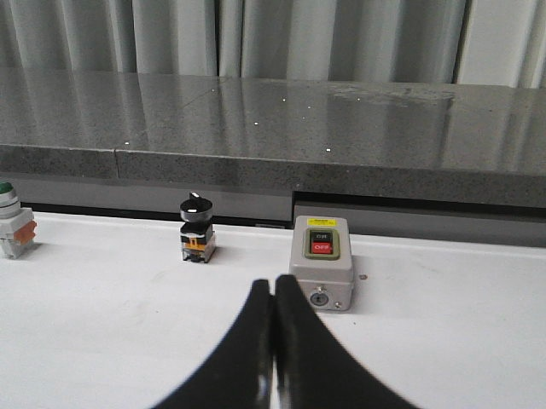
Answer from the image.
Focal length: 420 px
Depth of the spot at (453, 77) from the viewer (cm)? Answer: Roughly 105 cm.
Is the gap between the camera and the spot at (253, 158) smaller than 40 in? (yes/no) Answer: yes
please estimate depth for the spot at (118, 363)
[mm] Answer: I'd say 338 mm.
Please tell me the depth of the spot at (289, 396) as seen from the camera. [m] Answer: About 0.07 m.
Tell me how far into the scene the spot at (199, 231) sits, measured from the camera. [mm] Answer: 450 mm from the camera.
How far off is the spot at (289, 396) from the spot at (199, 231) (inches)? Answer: Roughly 15 in.
